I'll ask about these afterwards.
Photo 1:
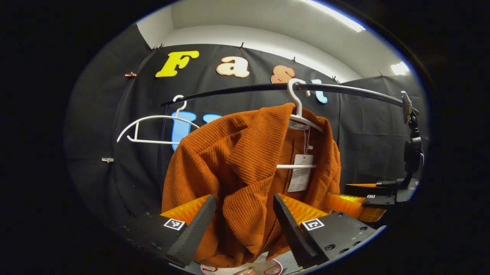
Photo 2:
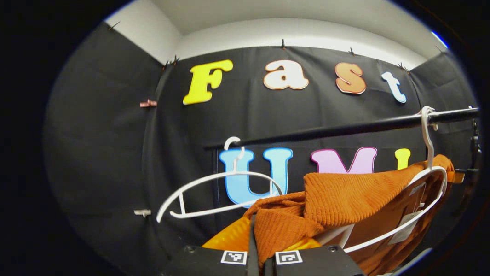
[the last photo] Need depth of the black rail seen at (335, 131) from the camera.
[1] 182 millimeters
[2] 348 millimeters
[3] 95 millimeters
[1] 182 millimeters
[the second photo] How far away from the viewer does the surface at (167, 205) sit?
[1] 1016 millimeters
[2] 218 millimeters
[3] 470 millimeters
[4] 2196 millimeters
[2] 218 millimeters
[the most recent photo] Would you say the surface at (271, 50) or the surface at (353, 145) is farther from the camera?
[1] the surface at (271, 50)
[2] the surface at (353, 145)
[1] the surface at (271, 50)
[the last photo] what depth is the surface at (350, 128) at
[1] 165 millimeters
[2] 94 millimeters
[1] 165 millimeters
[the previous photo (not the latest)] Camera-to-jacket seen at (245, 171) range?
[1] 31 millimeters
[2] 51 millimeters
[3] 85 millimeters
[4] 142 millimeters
[4] 142 millimeters
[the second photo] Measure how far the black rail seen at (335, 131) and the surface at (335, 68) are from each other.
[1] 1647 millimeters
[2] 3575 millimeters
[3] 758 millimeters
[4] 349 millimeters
[3] 758 millimeters
